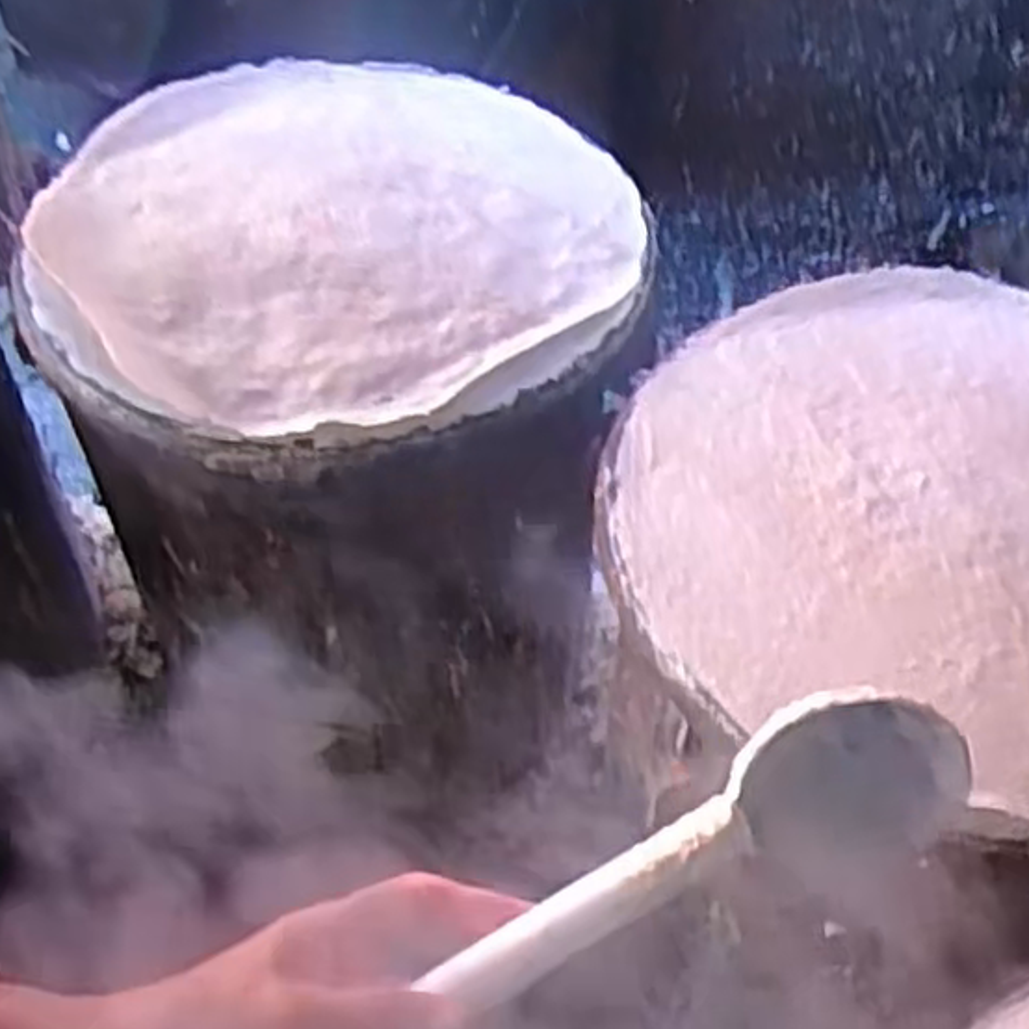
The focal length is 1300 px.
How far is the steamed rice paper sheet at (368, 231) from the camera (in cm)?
81.1
